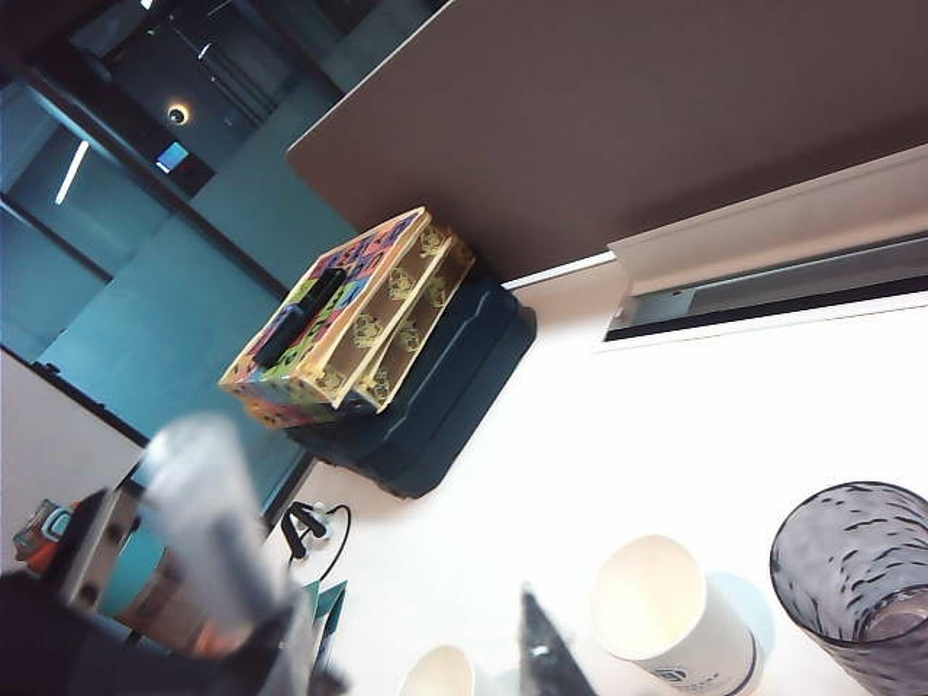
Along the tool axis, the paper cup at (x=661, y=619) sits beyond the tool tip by 19.2 centimeters.
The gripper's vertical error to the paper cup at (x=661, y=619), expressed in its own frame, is 26.4 centimeters down.
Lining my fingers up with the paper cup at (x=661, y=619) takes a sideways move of 11.8 centimeters right.
